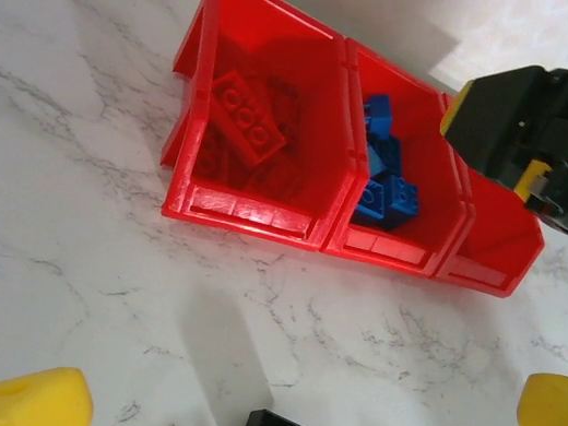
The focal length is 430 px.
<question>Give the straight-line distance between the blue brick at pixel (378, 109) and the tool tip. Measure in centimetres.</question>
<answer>approx 35.3 centimetres</answer>
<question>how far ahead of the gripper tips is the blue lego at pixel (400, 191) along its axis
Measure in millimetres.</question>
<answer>300 millimetres in the pointing direction.</answer>
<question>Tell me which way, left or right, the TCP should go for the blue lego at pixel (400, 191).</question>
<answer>Right, I think.</answer>
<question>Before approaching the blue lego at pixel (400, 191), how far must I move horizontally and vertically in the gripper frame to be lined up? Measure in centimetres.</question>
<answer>It's 8.4 centimetres right and 6.4 centimetres down.</answer>
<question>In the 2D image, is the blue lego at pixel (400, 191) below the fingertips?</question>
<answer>No.</answer>
